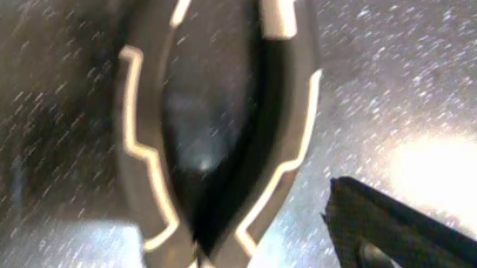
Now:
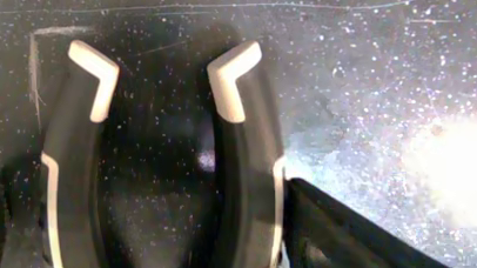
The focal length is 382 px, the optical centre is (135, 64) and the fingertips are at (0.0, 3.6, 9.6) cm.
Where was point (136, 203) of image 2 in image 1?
[188, 107]
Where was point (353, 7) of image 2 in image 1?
out of view
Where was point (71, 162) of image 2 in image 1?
[151, 56]
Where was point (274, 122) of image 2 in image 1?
[314, 43]
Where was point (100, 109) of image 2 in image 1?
[180, 15]
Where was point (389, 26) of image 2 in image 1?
out of view
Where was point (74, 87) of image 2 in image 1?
out of view
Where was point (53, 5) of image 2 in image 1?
out of view
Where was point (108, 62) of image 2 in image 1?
out of view
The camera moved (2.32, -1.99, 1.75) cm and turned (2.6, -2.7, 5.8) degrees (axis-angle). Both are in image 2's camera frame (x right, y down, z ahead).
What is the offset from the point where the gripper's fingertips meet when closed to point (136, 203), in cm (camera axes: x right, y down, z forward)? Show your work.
Same point in image 1: (188, 107)
Lens distortion: small
Corrected for the turn = (188, 107) rotated by (-2.6, 2.7, -5.8) degrees = (212, 118)
Shift in y = 118 − 203 = -85 px
Pixels from centre = 118 − 64 = 54 px
Depth = (focal length × move down − pixels from centre × move ahead) ÷ shift = (382 × (-1.99) − 54 × 1.75) ÷ (-85) = (-760.18 − 94.5) ÷ (-85) = -854.68 ÷ (-85) = 10.1 cm
Right of the camera = (x − centre x) × depth ÷ focal length = (136 − 135) × 10.1 ÷ 382 = 0.0 cm
Down from the camera = (y − centre y) × depth ÷ focal length = (203 − 64) × 10.1 ÷ 382 = 3.7 cm
From the fingertips = (right, down, depth) − fingertips = (0.0, 3.7, 10.1) − (0.0, 3.6, 9.6) = (0.0, 0.1, 0.5) cm
Between the fingers? yes
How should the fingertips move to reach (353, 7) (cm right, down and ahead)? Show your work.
Same point in image 1: out of view, so can't triangulate
Estimated depth ≈ 9.9 cm
Right of the camera = (x − centre x) × depth ÷ focal length = (353 − 135) × 9.9 ÷ 382 = 5.6 cm
Down from the camera = (y − centre y) × depth ÷ focal length = (7 − 64) × 9.9 ÷ 382 = -1.5 cm
From the fingertips = (right, down, depth) − fingertips = (5.6, -1.5, 9.9) − (0.0, 3.6, 9.6) = (5.6, -5.1, 0.3) cm
Between the fingers? no
